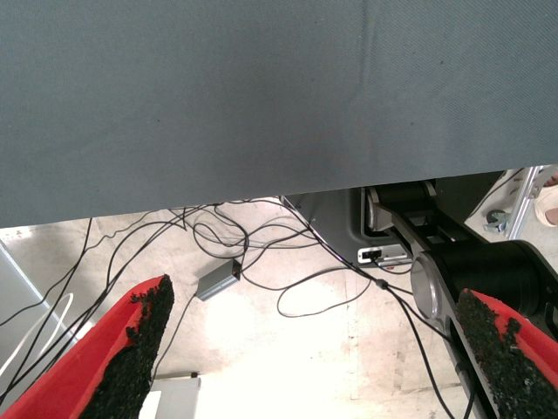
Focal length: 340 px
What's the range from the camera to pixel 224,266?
1355 mm
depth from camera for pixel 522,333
76 mm
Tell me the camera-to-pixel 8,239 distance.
1227 mm
